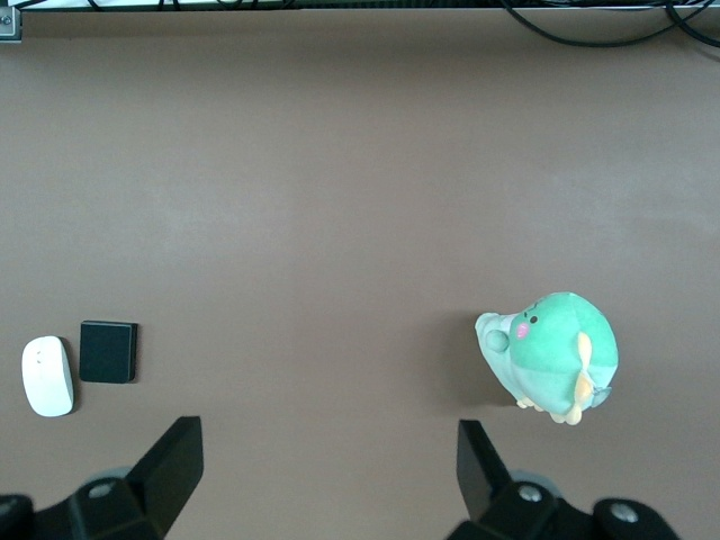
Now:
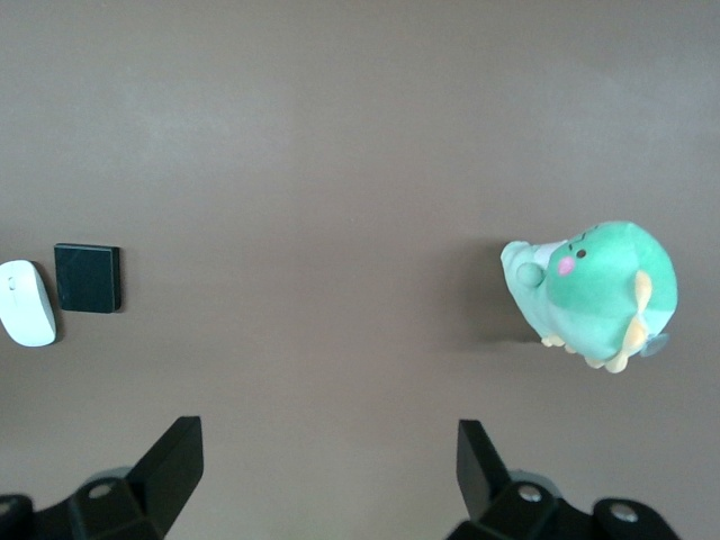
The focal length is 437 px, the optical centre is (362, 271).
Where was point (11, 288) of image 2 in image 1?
[39, 361]
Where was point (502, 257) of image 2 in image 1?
[476, 326]
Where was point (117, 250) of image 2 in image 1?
[136, 326]
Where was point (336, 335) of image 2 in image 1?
[330, 402]
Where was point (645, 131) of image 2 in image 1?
[589, 217]
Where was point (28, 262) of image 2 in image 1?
[56, 338]
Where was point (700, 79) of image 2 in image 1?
[627, 175]
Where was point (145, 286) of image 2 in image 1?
[158, 358]
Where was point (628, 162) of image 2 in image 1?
[578, 243]
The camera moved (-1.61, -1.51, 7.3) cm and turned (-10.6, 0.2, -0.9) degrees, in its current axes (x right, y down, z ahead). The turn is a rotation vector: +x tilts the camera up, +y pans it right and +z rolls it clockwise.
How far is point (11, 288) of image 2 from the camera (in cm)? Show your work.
In image 1: (39, 361)
Lens distortion: small
With the camera's turn undone = (39, 361) rotated by (10.6, -0.2, 0.9) degrees = (42, 274)
Shift in x = 42 - 11 = 31 px
Pixels from centre = 42 - 362 = -320 px
Depth = (focal length × move right - pixels from centre × move ahead) / shift = (437 × (-1.61) - (-320) × 7.3) / 31 = (-703.57 - (-2336)) / 31 = 1632.43 / 31 = 52.7 cm
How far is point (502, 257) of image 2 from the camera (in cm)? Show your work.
In image 1: (476, 326)
Lens distortion: small
With the camera's turn undone = (476, 326) rotated by (10.6, -0.2, 0.9) degrees = (473, 247)
Shift in x = 473 - 502 = -29 px
Pixels from centre = 473 - 362 = 111 px
Depth = (focal length × move right - pixels from centre × move ahead) / shift = (437 × (-1.61) - 111 × 7.3) / (-29) = (-703.57 - 810.3) / (-29) = -1513.87 / (-29) = 52.2 cm
